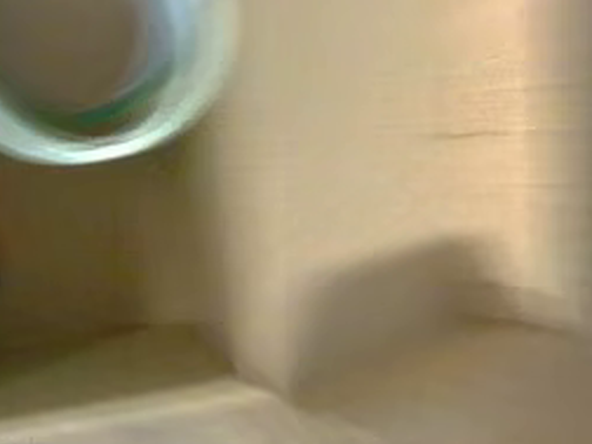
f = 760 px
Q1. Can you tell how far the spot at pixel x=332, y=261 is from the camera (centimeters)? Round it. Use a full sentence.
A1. The spot at pixel x=332, y=261 is at a depth of 37 cm.

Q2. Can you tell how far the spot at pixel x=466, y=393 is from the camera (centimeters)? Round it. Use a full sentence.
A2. The spot at pixel x=466, y=393 is at a depth of 40 cm.

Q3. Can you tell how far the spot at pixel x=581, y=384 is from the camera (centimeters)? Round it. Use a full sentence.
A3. The spot at pixel x=581, y=384 is at a depth of 43 cm.

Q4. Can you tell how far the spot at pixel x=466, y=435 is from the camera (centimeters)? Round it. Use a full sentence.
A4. The spot at pixel x=466, y=435 is at a depth of 41 cm.

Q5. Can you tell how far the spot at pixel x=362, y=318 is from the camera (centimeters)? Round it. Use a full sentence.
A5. The spot at pixel x=362, y=318 is at a depth of 38 cm.

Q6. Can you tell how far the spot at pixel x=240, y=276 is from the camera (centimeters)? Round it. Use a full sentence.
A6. The spot at pixel x=240, y=276 is at a depth of 35 cm.

